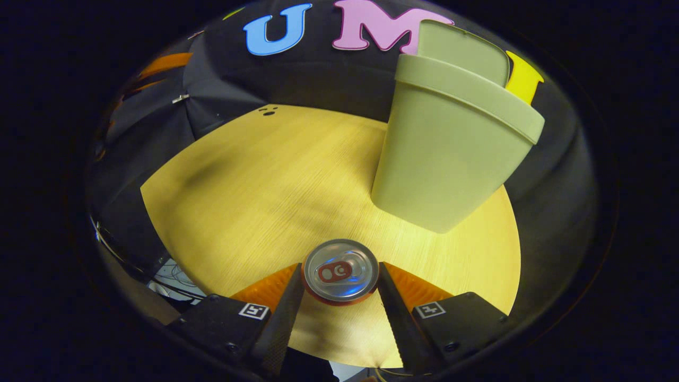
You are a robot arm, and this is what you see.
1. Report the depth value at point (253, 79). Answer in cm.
51.2
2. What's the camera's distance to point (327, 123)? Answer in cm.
54.1
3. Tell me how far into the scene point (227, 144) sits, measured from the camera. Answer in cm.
45.1
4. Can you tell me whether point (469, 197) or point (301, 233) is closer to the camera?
point (469, 197)
